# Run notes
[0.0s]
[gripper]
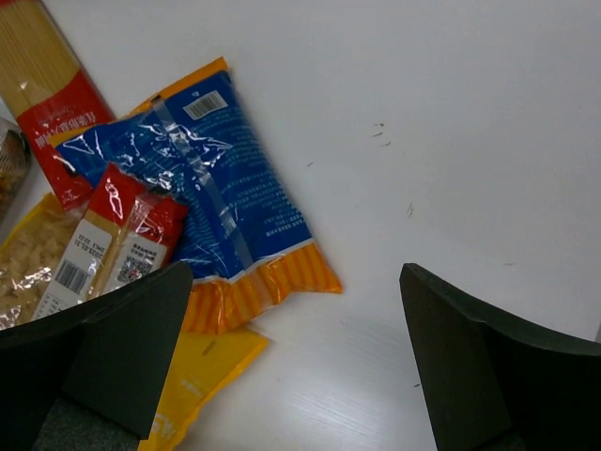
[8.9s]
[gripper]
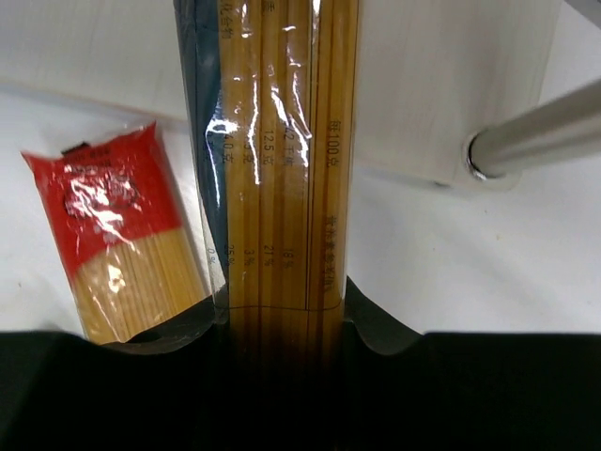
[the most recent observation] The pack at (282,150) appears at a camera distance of 0.08m.
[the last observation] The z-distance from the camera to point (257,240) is 0.08m.
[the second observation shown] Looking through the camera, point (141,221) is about 0.24m away.
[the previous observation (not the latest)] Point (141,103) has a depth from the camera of 0.37m.
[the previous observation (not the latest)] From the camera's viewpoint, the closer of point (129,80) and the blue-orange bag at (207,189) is the blue-orange bag at (207,189).
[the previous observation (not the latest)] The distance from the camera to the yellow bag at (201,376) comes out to 0.34m.
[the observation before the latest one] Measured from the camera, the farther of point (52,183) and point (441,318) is point (52,183).
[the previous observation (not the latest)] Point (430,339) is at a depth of 0.11m.
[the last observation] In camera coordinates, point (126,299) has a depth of 0.24m.
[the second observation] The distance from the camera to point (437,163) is 0.20m.
